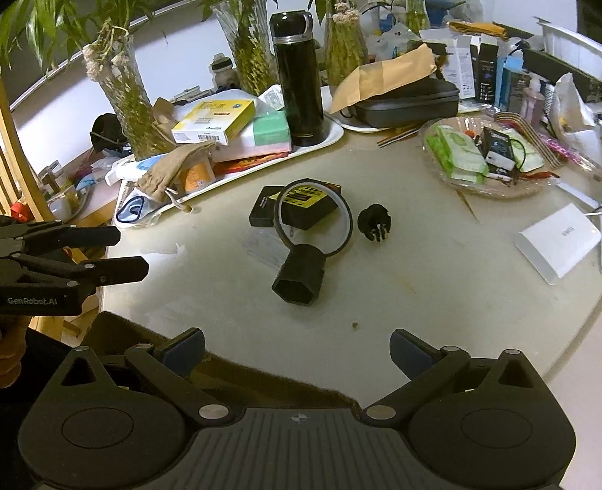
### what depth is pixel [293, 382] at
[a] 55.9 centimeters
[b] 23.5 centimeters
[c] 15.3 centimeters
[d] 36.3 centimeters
c

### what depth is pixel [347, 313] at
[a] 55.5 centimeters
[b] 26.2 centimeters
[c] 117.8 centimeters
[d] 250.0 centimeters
b

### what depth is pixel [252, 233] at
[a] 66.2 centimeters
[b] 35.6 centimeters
b

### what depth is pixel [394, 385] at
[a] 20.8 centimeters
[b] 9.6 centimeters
a

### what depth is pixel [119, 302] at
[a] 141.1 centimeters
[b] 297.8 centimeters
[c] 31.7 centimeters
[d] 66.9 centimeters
c

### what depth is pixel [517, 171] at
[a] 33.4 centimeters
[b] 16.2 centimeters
a

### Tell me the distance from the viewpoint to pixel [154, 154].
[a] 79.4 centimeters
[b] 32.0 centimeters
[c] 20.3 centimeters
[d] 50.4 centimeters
d

